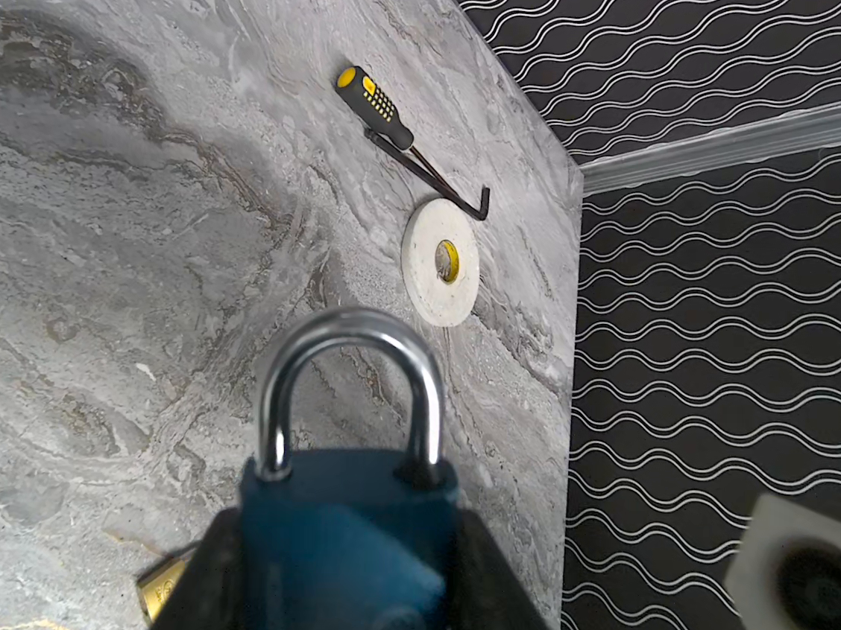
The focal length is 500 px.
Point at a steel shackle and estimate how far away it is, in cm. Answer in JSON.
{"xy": [341, 326], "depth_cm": 8.9}
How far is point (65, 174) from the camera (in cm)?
27.2
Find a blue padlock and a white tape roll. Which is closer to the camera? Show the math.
Blue padlock: at (346, 515), depth ~ 8.1 cm
White tape roll: at (441, 249), depth ~ 50.6 cm
Comparison: 8.1 < 50.6
Answer: blue padlock
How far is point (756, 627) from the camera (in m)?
0.125
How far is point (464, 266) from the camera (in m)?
0.519
